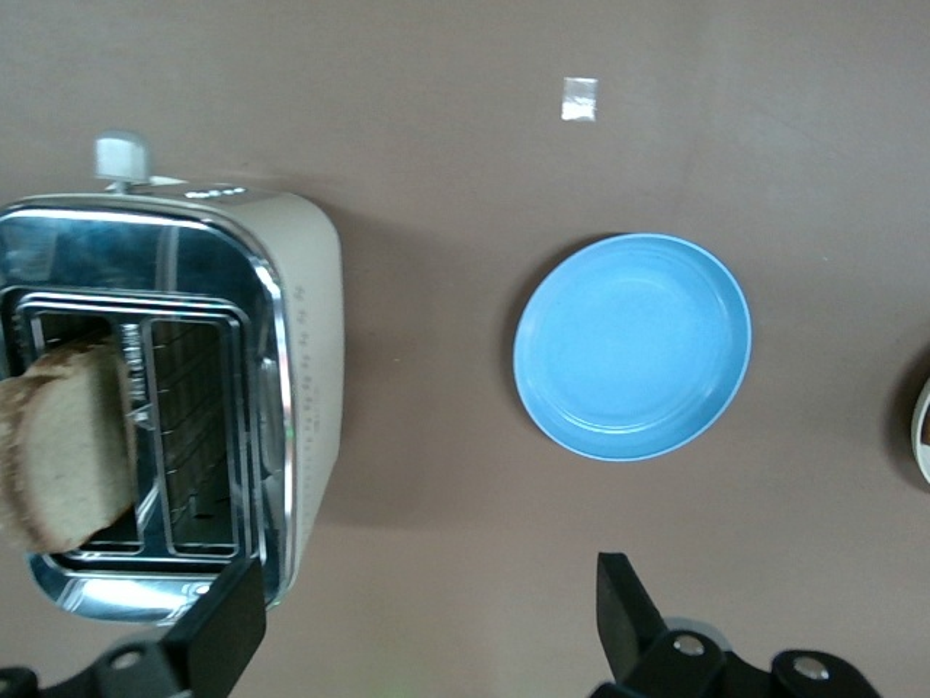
Find the gripper displacement, left-right and up-down in the camera view, that aligns it with the blue plate at <631, 348>. Report lengths in cm. Leave out the unit. Use signs: + is right and up.
Answer: 14.8, 4.0
Find the gripper displacement, left-right and up-down in the camera view, that aligns it with the slice at <66, 439>. Report lengths in cm. Leave out the unit. Use signs: + is right and up.
Answer: -18.7, 1.2
Find the gripper displacement, left-right and up-down in the camera view, that aligns it with the toaster at <211, 282>. Report lengths in cm. Leave out the unit. Count right and up as positive.
Answer: -11.3, 8.8
